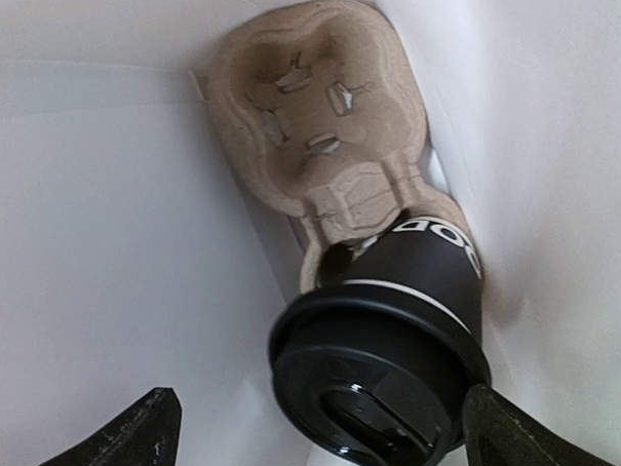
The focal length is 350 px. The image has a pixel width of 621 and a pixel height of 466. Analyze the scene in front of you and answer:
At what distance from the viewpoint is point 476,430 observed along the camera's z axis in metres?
0.08

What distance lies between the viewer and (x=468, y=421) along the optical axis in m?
0.09

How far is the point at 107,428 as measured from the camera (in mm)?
66

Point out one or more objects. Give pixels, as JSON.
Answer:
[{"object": "pulp carrier tray", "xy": [321, 128]}]

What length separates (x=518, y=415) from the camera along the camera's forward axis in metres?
0.07

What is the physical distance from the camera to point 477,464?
79mm

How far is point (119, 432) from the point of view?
6.7 cm

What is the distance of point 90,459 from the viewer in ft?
0.18
